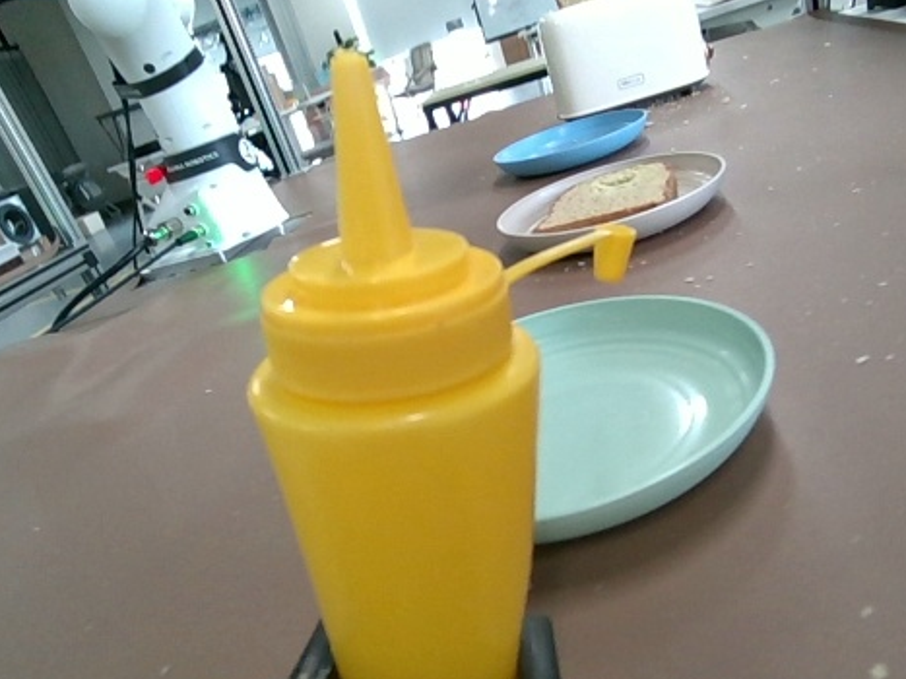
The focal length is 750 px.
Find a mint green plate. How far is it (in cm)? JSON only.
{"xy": [654, 381], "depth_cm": 37.4}
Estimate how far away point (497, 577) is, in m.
0.12
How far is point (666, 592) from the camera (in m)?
0.26
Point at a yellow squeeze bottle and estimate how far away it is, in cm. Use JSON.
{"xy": [392, 392], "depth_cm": 9.6}
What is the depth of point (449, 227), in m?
0.81
